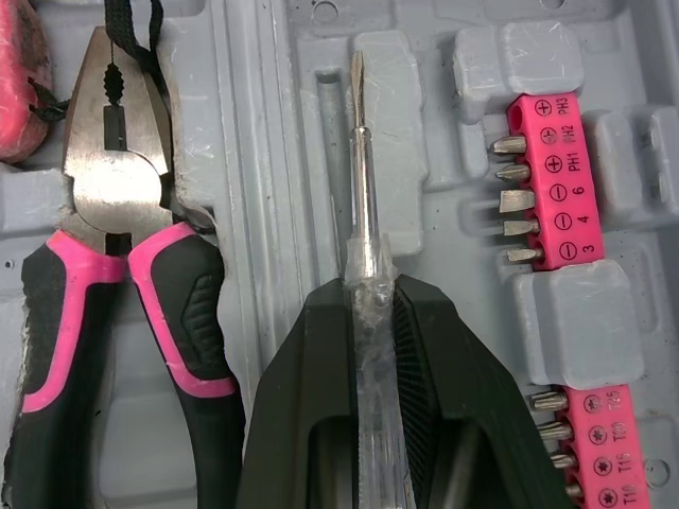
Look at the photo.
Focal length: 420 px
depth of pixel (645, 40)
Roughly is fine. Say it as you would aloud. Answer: twelve centimetres
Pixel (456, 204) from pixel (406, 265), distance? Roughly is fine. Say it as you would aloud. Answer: two centimetres
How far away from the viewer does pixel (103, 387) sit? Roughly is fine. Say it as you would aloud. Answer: eleven centimetres
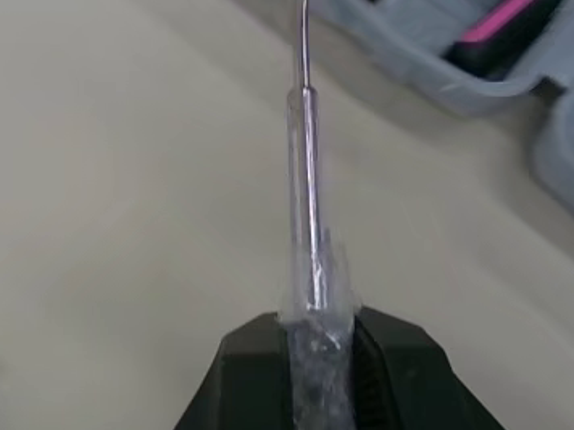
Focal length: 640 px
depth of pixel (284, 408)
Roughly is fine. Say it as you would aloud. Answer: seven centimetres
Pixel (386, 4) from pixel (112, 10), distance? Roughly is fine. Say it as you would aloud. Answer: seven centimetres
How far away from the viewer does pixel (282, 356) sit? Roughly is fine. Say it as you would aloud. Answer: eight centimetres
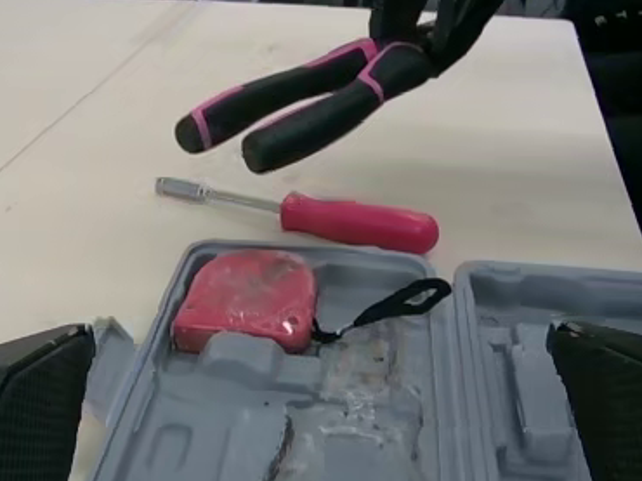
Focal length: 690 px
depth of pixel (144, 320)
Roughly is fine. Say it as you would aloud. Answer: thirty-two centimetres
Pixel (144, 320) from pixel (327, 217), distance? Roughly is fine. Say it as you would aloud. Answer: eleven centimetres
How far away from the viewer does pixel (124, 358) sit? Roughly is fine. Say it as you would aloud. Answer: twenty-six centimetres
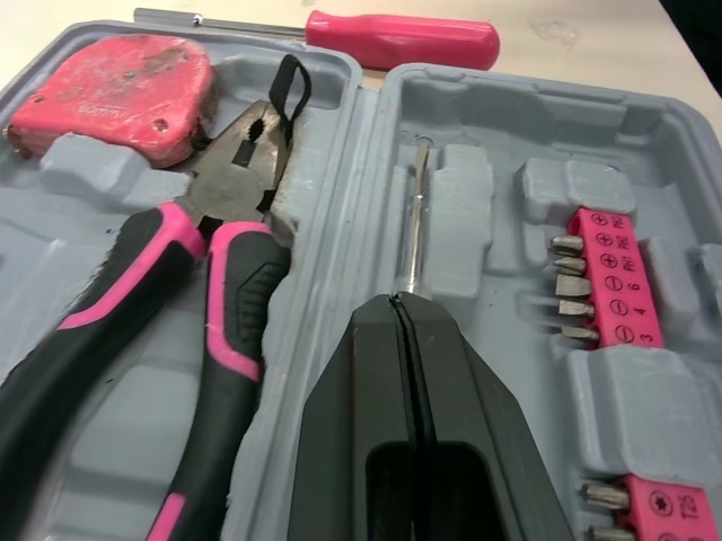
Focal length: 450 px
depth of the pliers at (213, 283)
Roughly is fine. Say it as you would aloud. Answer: eleven centimetres
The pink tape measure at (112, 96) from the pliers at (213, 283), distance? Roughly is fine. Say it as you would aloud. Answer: nine centimetres
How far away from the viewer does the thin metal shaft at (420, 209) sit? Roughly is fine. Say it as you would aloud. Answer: thirteen centimetres
